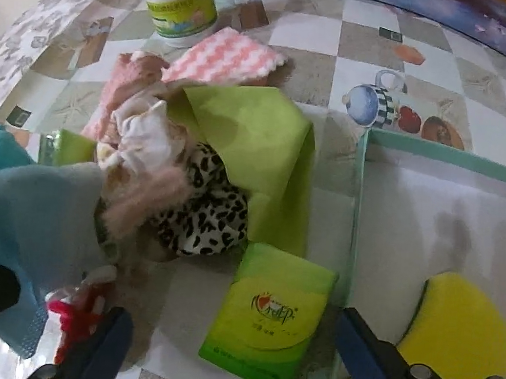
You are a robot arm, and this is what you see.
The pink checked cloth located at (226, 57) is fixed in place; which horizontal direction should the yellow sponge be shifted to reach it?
Left.
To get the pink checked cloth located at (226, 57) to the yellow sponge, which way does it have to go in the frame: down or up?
Down.
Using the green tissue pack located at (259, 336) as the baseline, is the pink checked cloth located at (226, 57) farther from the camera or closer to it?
Farther.
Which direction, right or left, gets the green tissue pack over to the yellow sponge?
Right.
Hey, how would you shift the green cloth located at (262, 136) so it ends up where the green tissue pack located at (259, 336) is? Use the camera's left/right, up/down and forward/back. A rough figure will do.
Left by 0 centimeters, down by 10 centimeters, back by 2 centimeters.
